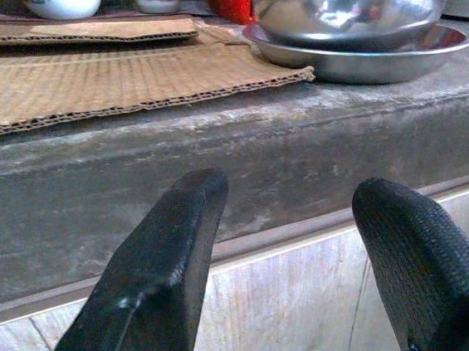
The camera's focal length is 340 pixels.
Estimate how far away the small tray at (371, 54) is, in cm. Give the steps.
Actual size ≈ 12.9 cm
Endpoints: (263, 54), (451, 54)
Size in the image = 451 - 263 = 188 px
Depth = focal length × actual size / size in the image = 340 × 12.9 / 188 = 23.3 cm
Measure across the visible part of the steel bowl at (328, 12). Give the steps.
Actual size ≈ 12.8 cm
Endpoints: (254, 11), (440, 15)
Size in the image = √((440 - 254)² + (15 - 11)²) = 186 px
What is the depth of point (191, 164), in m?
0.172
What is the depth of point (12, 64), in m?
0.267
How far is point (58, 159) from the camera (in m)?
0.151
